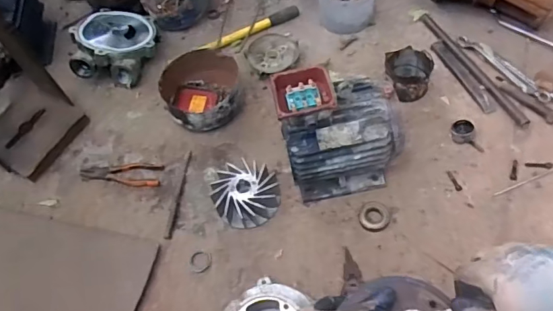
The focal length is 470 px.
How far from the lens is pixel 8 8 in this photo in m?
1.164

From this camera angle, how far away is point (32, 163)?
3.441 ft

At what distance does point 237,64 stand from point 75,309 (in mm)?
649

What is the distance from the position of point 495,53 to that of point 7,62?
118.4 centimetres

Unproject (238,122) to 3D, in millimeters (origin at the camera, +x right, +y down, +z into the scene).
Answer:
(-91, -78, 1111)

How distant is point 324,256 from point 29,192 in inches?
26.16

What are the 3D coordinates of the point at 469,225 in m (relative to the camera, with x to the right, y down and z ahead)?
(0.368, 0.134, 0.889)

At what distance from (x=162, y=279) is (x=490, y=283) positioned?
25.00 inches

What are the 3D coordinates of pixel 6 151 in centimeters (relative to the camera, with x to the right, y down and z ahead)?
(-61.1, -1.0, 105.2)

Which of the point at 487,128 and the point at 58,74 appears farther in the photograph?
the point at 58,74

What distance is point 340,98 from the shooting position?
858 millimetres

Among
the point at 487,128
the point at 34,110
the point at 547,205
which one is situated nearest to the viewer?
the point at 547,205

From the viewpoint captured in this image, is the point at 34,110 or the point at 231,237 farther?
the point at 34,110

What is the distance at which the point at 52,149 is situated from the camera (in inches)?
42.30

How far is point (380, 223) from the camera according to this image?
91.2cm

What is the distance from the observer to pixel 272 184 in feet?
3.189

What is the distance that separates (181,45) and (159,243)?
58.0 centimetres

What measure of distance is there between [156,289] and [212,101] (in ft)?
1.536

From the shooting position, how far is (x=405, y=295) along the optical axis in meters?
0.523

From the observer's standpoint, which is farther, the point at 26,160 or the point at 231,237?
the point at 26,160

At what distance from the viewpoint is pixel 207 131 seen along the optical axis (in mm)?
1083

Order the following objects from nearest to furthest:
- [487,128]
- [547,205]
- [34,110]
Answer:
[547,205] < [487,128] < [34,110]

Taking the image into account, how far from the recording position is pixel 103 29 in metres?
1.189
